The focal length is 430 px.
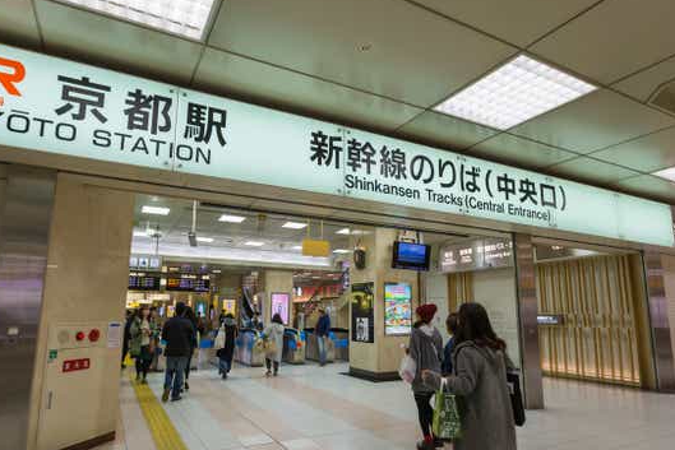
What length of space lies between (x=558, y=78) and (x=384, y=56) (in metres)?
1.59

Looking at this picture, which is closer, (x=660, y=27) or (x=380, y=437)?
(x=660, y=27)

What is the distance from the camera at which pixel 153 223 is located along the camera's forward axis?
9741 mm

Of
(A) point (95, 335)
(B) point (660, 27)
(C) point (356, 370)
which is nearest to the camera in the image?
(B) point (660, 27)

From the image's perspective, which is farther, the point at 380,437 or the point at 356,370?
the point at 356,370

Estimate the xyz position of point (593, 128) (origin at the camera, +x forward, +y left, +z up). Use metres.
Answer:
(4.77, -2.72, 1.03)

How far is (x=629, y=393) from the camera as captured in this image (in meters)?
7.52

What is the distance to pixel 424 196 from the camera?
4.68 metres

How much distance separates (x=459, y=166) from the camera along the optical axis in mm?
5102

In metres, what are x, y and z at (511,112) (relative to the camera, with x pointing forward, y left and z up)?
(4.43, -1.72, 1.11)

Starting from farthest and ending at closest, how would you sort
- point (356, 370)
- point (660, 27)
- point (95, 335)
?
point (356, 370) > point (95, 335) > point (660, 27)

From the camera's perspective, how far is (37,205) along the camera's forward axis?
3503 millimetres

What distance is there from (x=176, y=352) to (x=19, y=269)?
3309mm

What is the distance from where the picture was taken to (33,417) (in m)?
3.58

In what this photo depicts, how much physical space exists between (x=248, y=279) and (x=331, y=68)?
15.1 m

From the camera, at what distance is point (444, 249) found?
10.4m

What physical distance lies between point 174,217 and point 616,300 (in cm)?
896

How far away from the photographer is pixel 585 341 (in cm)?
898

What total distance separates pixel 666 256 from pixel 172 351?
359 inches

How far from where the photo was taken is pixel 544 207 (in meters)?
5.74

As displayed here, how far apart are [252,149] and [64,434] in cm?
312

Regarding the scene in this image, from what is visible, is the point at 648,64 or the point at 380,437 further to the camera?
the point at 380,437

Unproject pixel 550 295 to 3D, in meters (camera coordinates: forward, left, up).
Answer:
(9.81, -4.72, -1.57)
